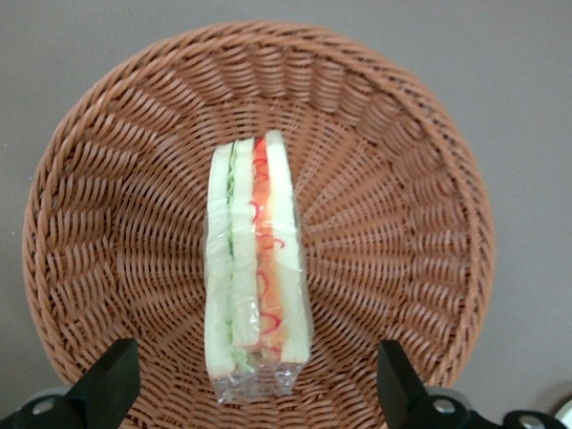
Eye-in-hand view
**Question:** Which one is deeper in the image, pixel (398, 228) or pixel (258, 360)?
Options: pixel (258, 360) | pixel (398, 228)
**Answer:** pixel (398, 228)

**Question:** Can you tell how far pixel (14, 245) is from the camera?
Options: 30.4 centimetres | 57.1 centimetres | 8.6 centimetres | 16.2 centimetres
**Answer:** 30.4 centimetres

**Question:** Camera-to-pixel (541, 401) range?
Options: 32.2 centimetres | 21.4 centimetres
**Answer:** 32.2 centimetres

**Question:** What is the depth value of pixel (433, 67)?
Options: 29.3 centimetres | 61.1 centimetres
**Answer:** 29.3 centimetres

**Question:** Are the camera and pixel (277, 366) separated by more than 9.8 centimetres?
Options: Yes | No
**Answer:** Yes

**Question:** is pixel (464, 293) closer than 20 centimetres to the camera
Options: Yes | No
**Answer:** No

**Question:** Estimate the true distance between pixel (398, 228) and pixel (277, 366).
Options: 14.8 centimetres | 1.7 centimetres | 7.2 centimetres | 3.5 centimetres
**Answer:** 14.8 centimetres

